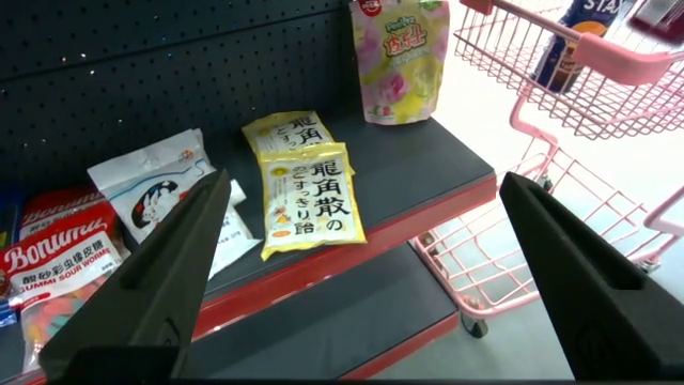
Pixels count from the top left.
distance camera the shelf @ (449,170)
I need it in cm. 54.5 centimetres
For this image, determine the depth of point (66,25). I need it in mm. 414 millimetres
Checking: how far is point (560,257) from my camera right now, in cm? 9.3 centimetres
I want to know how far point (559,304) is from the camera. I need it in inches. 3.7 inches
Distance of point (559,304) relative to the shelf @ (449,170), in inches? 18.5 inches
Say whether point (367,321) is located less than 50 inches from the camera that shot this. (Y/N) Y
